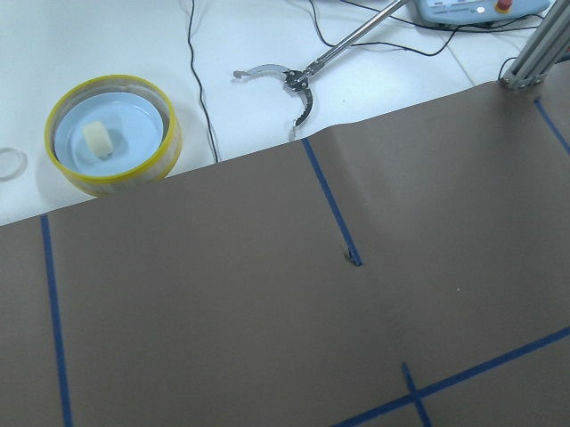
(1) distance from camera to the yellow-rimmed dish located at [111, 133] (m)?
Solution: 0.625 metres.
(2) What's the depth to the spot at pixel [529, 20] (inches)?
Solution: 31.4 inches.
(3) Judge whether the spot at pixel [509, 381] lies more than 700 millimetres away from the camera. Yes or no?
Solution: No.
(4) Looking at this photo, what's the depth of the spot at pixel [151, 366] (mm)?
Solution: 497 millimetres.
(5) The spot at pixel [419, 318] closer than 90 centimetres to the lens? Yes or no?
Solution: Yes.
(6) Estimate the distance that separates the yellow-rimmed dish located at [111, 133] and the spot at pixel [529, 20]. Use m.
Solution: 0.798 metres.
